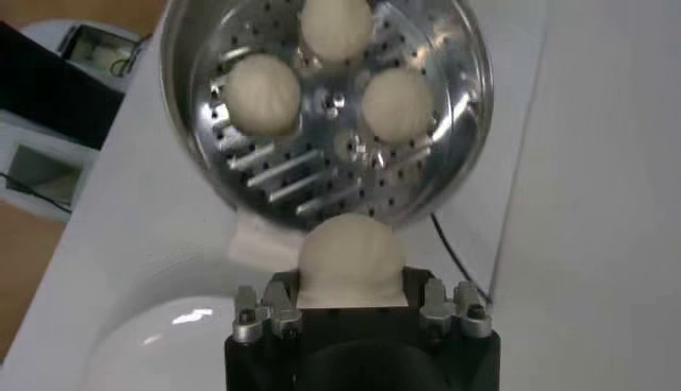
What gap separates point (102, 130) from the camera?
0.93 meters

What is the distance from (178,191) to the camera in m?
0.48

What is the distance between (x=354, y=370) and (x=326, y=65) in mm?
322

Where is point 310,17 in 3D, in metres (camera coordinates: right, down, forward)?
(-0.033, -0.183, 0.346)

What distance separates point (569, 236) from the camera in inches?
16.90

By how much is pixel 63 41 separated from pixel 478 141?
1.23 metres

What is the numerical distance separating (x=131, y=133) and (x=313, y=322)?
45.5cm

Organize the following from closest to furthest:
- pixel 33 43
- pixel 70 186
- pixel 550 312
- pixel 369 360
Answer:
pixel 369 360 → pixel 550 312 → pixel 33 43 → pixel 70 186

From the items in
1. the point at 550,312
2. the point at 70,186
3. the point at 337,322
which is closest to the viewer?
the point at 337,322

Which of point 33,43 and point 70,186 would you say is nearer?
point 33,43

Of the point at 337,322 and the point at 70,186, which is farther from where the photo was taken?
the point at 70,186

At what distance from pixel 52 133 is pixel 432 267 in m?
0.98

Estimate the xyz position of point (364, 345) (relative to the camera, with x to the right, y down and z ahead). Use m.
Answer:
(0.008, 0.055, 0.134)

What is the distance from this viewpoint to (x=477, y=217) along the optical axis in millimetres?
547

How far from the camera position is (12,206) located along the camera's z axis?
1108mm

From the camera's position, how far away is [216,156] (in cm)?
34.6

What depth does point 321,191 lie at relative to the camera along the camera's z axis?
0.36 metres

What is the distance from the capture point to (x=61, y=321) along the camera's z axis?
438 millimetres

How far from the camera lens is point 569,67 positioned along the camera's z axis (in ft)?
1.79

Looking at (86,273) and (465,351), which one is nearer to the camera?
(465,351)

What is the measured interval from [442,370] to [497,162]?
506 mm

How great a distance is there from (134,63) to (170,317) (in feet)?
3.11

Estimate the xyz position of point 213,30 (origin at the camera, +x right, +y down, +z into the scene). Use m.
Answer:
(-0.130, -0.171, 0.348)
